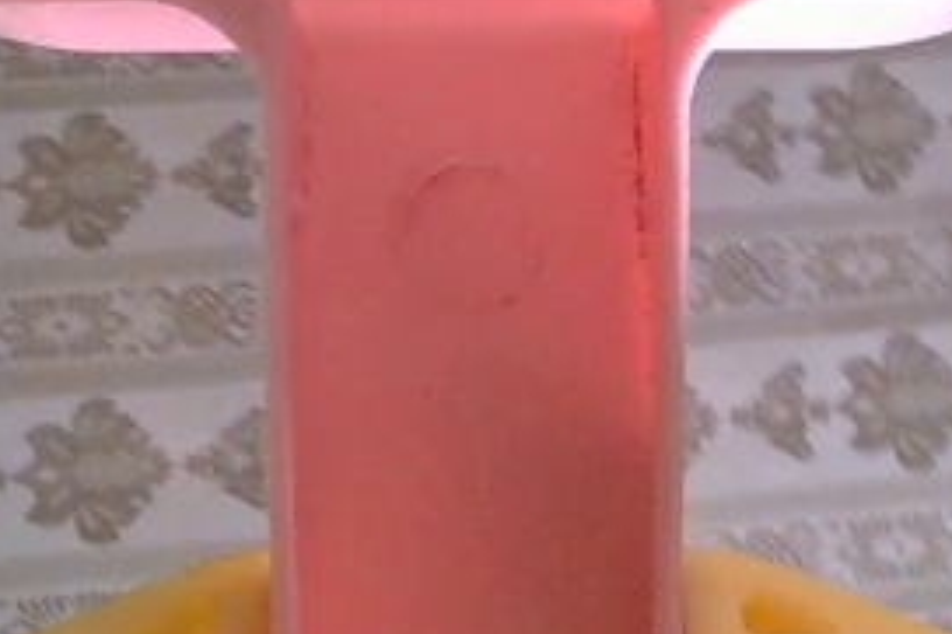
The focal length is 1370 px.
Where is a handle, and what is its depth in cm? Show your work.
Pixel: (481, 197)
Edges: (275, 479), (681, 477)
Size in pixels = sqrt((681 - 275)^2 + (479 - 477)^2) = 406 px
Real size: about 2.4 cm
Distance = focal length * real size / size in pixels = 1370 * 2.4 / 406 = 8.1 cm
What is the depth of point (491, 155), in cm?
8.7
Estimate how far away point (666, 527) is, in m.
0.080
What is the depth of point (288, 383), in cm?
8.3
